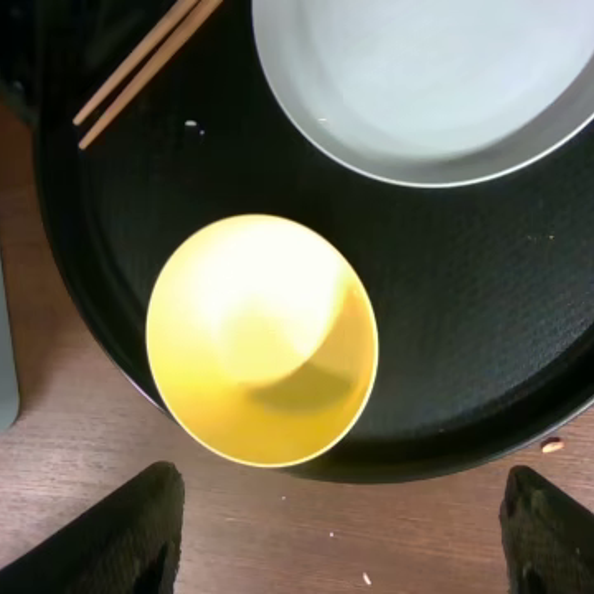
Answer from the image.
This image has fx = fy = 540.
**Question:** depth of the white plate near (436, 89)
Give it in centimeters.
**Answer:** 26.6 cm

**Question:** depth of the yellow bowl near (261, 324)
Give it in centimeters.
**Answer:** 28.6 cm

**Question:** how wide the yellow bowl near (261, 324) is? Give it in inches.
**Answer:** 4.5 in

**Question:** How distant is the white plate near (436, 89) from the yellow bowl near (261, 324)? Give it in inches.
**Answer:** 5.9 in

